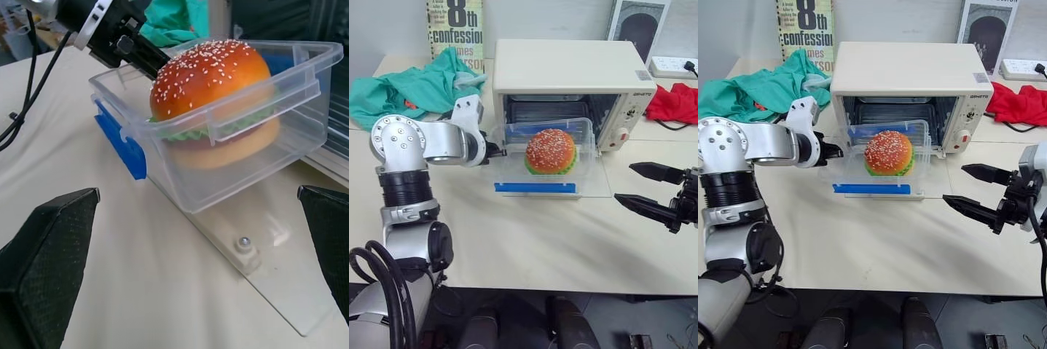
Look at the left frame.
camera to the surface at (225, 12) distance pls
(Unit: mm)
~293 millimeters

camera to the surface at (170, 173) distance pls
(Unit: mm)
~184 millimeters

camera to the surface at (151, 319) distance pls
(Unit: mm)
~212 millimeters

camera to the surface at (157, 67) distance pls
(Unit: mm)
~275 millimeters

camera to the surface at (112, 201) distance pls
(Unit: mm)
~304 millimeters

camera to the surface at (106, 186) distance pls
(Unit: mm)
~323 millimeters

